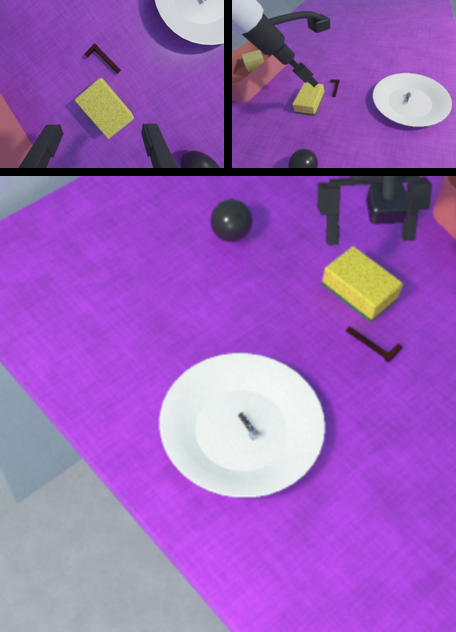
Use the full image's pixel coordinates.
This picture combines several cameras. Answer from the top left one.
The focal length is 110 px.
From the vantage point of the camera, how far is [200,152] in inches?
7.31

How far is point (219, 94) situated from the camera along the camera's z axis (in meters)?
0.20

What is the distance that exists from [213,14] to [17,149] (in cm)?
42.1

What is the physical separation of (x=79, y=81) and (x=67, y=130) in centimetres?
10.1

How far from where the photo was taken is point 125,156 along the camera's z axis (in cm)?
21.4

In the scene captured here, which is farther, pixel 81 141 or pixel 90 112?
pixel 81 141

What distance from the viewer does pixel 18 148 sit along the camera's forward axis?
19.3cm

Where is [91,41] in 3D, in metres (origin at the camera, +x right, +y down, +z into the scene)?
(-0.039, -0.080, 0.200)

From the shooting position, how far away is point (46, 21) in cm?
20.0

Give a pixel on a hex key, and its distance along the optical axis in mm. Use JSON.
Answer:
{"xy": [103, 56], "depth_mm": 193}

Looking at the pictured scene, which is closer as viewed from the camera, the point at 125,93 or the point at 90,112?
the point at 90,112

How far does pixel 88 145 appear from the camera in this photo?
215 mm

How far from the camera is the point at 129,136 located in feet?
0.69

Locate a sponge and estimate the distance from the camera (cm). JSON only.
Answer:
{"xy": [104, 107], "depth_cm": 17.3}

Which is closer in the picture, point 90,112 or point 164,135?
point 90,112

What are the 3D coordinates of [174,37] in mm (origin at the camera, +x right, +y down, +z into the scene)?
(115, -85, 196)

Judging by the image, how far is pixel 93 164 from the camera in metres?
0.22

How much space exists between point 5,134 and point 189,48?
1.185ft

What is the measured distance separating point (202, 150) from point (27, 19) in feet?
1.38
